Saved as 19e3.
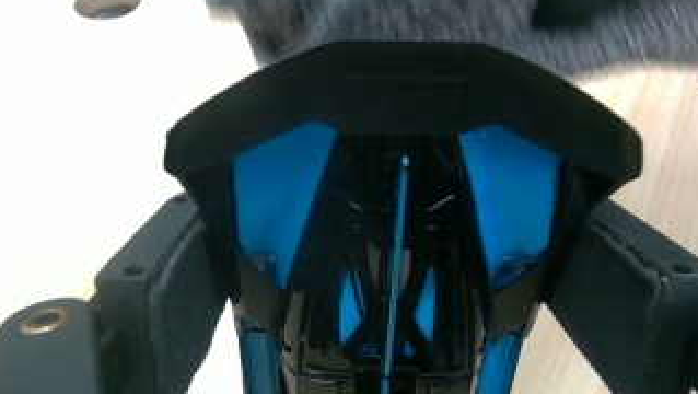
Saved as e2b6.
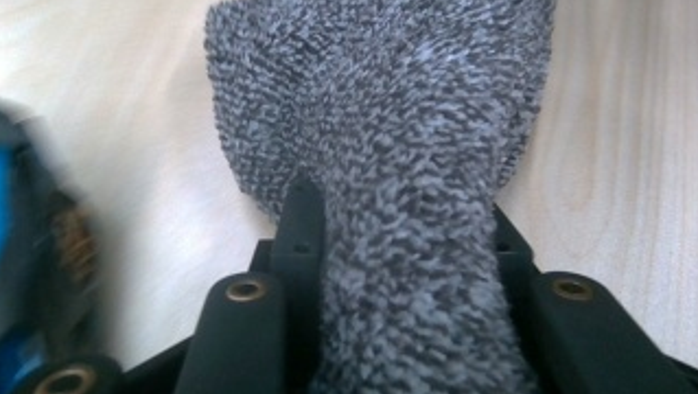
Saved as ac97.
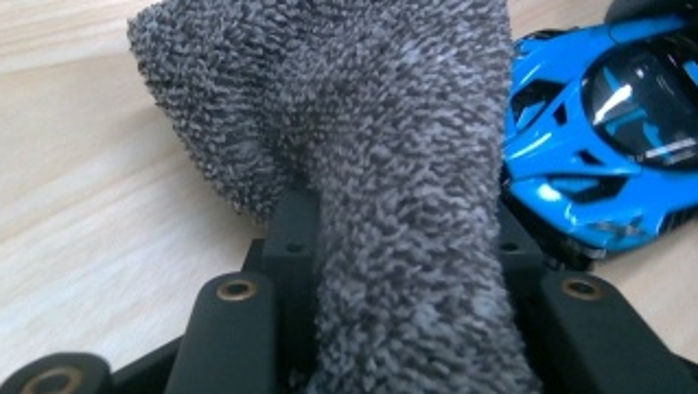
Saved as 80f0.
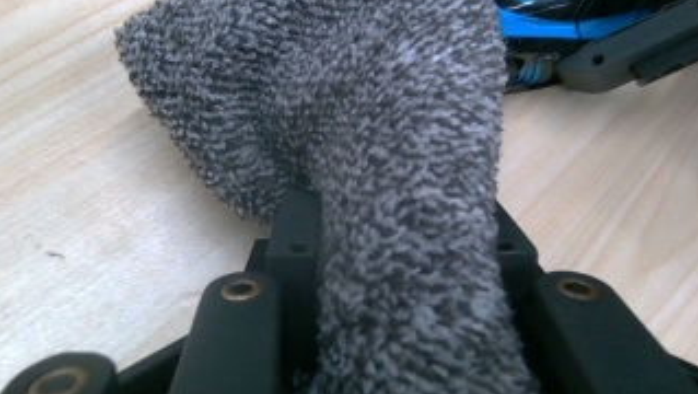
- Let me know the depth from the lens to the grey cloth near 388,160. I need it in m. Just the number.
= 0.07
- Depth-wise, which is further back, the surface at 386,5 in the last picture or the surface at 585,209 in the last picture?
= surface at 585,209 in the last picture
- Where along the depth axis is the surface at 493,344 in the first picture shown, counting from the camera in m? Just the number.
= 0.08
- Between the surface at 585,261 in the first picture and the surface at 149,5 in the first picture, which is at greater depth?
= surface at 149,5 in the first picture
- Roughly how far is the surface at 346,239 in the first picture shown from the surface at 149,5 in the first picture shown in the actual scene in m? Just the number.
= 0.36
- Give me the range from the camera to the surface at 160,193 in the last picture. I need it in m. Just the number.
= 0.12
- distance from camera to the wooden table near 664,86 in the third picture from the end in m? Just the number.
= 0.15
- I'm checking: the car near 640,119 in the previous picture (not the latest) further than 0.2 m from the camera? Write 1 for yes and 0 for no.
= 0
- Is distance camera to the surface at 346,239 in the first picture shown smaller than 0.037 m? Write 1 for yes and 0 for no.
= 0
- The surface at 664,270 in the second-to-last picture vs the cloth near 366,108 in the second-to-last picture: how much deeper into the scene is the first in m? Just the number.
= 0.07
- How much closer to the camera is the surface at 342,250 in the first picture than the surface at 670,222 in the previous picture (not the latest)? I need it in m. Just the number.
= 0.05
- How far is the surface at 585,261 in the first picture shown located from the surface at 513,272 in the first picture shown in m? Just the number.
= 0.01
